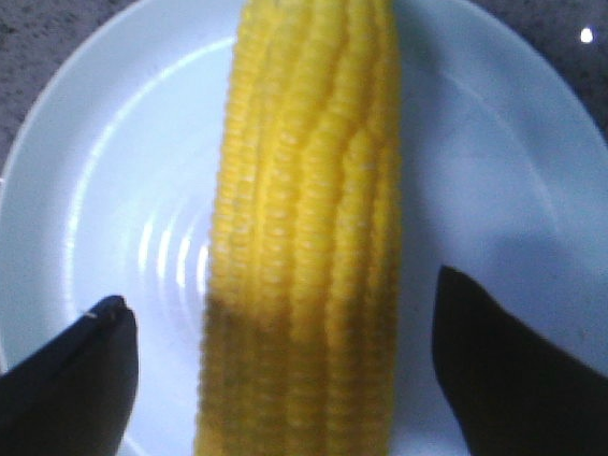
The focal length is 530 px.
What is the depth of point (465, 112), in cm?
14.9
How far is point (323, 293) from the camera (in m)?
0.116
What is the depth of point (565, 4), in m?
0.152
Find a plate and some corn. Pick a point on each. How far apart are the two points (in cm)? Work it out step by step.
Plate: pixel (514, 202), depth: about 14.8 cm
Corn: pixel (299, 342), depth: about 11.6 cm
Difference across the image: about 6.8 cm
Depth difference = 14.8 - 11.6 = 3.2 cm
Straight-line distance = sqrt(difference across the image^2 + depth difference^2) = sqrt(6.8^2 + 3.2^2) = 7.5 cm
